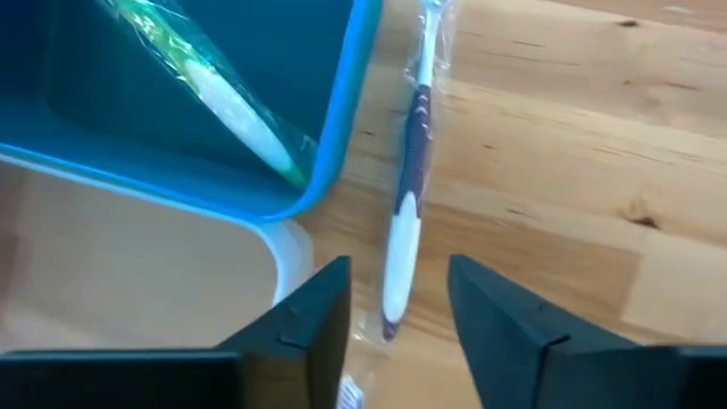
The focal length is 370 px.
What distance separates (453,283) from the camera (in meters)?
0.099

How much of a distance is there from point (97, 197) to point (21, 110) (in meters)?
0.055

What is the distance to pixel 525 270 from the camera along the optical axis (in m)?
0.178

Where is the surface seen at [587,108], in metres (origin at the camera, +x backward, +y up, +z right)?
(-0.171, 0.045, 0.101)

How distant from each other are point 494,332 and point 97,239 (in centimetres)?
21.8

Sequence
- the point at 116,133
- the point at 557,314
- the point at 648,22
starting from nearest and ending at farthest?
the point at 557,314 < the point at 648,22 < the point at 116,133

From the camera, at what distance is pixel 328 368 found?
7.3 centimetres

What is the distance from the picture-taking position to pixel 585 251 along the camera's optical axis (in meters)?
0.174

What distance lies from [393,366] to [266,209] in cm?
11.0

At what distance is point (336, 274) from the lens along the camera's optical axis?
0.294ft

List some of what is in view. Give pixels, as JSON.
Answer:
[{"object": "teal bin", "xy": [340, 135]}]

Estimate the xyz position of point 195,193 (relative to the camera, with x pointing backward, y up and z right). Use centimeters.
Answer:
(-13.4, 0.4, -6.4)

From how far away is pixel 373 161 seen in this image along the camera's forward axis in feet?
0.601

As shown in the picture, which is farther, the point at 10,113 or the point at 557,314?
the point at 10,113

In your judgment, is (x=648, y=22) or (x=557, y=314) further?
(x=648, y=22)

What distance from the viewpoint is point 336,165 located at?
16.4cm

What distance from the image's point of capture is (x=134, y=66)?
0.195 metres

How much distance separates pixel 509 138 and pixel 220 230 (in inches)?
6.03
